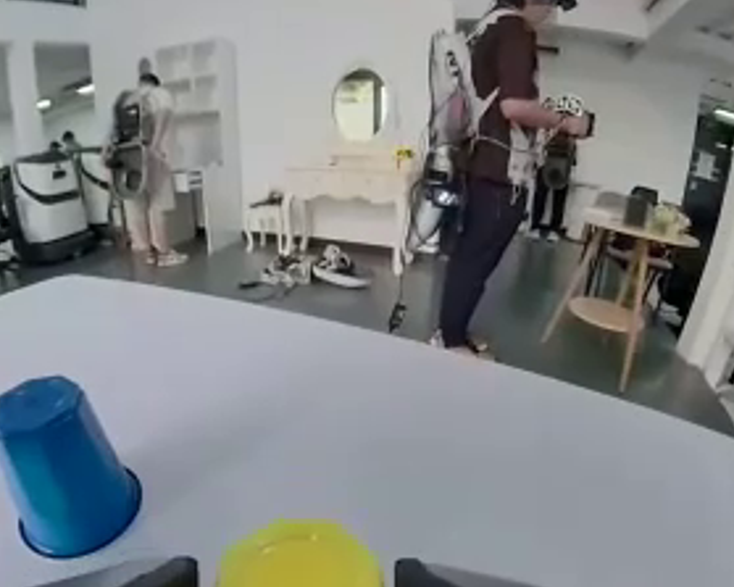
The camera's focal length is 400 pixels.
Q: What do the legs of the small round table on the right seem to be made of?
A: Wood.
Q: Is the blue cup at 61,469 farther from the camera than the surface at 82,114, or is it the other way around? Return JSON.
A: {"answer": "surface at 82,114"}
Q: Give me the range from the camera to the surface at 519,546. I need it in m. Return JSON.
A: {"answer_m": 0.19}
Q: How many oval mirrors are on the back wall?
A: Just one.
Q: The surface at 330,414 — depth? I need it in m. Return JSON.
A: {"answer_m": 0.28}
Q: The surface at 498,277 or the surface at 535,217, farther from camera? Return JSON.
A: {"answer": "surface at 535,217"}
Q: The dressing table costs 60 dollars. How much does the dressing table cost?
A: The dressing table costs 60 dollars.
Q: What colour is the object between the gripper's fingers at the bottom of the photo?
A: The object between the gripper's fingers is yellow.
